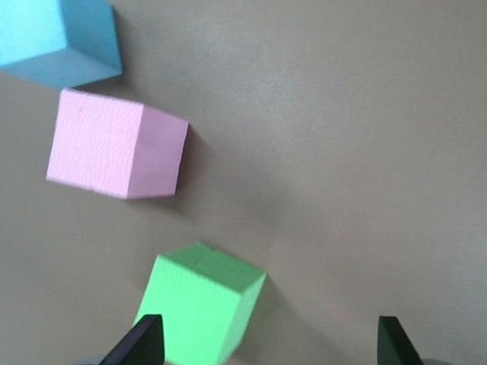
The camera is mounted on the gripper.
Input: Along the approach direction, how far must the gripper still advance to reach the cube near 203,291 in centimeters? Return JSON.
Output: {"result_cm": 6.0}
Input: The pink block near 116,147: still ahead of the fingertips after they advance 4 cm in the direction they face? Return JSON.
Output: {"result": true}
Input: How big a vertical shift, in the end effector's frame, aims the gripper at the pink block near 116,147 in centimeters? Return JSON. Positive means up.
Output: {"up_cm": 8.9}
Input: In the photo, does the pink block near 116,147 appear to the left of the hand? Return JSON.
Output: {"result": true}
Input: left or right for the cube near 203,291
Return JSON.
Output: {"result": "left"}
